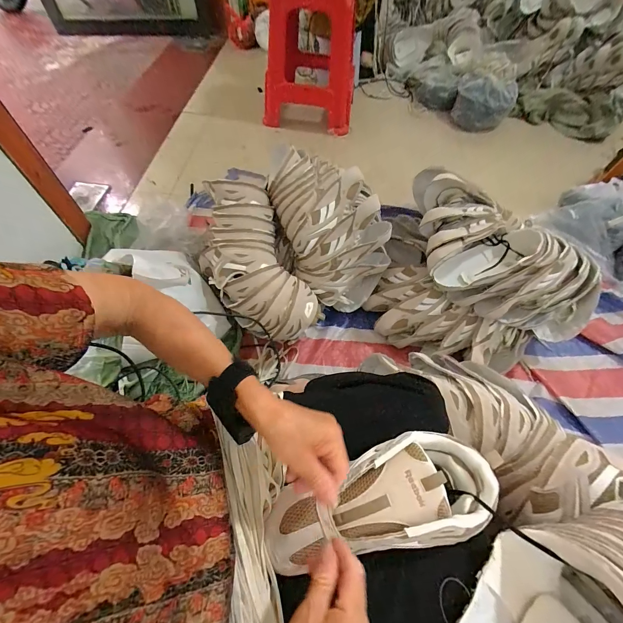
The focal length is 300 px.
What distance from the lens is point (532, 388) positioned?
2.522 feet

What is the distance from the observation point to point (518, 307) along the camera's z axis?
69.5cm

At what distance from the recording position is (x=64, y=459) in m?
0.182

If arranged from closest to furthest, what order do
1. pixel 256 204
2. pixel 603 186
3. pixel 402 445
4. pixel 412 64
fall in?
pixel 402 445, pixel 256 204, pixel 603 186, pixel 412 64

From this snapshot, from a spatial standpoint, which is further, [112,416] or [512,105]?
[512,105]

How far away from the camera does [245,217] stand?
713 millimetres

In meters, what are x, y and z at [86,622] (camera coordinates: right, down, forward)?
(-0.129, 0.178, 0.172)

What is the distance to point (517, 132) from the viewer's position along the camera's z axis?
148.4 centimetres

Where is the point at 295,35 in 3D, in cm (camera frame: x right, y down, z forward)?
(-6.8, -121.2, 131.5)

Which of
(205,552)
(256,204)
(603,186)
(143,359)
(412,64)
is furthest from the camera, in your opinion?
(412,64)

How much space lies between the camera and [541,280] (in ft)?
2.078

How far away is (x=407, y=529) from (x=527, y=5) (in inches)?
86.14

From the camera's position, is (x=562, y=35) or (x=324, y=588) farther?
(x=562, y=35)

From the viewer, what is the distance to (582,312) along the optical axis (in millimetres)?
703

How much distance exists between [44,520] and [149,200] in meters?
0.872

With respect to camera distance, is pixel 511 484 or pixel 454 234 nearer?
pixel 511 484

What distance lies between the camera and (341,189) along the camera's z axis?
687 mm

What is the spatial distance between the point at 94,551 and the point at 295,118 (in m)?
1.562

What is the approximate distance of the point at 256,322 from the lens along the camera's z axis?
0.680 meters

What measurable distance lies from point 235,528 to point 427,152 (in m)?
1.726

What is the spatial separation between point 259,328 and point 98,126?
5.647 feet

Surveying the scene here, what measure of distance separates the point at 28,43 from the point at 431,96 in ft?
6.962

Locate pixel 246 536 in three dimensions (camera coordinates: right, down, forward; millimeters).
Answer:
(-69, 237, 315)
